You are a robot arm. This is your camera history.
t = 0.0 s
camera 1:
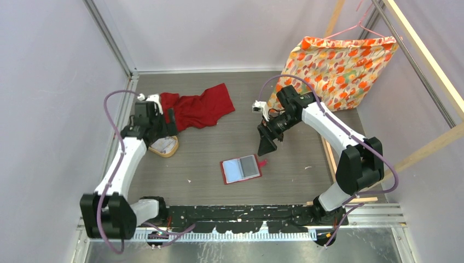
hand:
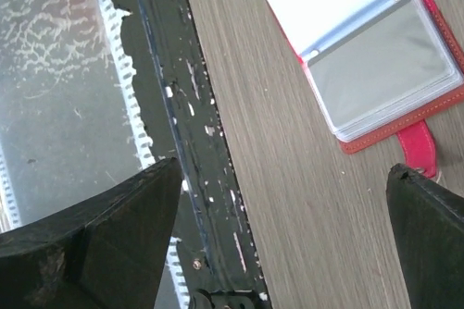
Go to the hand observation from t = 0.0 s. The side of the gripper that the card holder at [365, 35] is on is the right.
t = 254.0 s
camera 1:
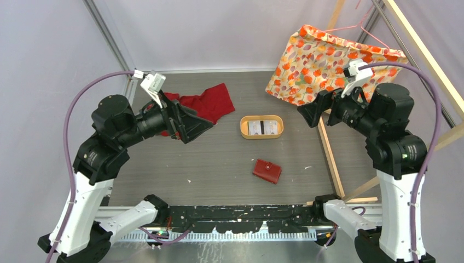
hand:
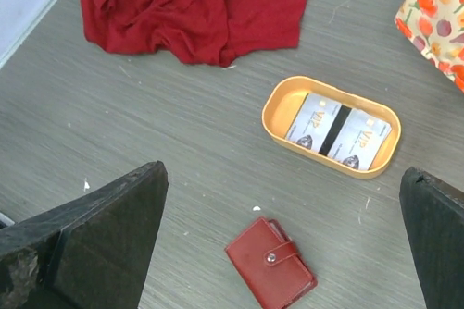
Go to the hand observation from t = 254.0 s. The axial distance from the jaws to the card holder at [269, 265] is 104 millimeters.
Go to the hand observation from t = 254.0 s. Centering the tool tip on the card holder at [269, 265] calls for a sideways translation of 21 millimeters left.
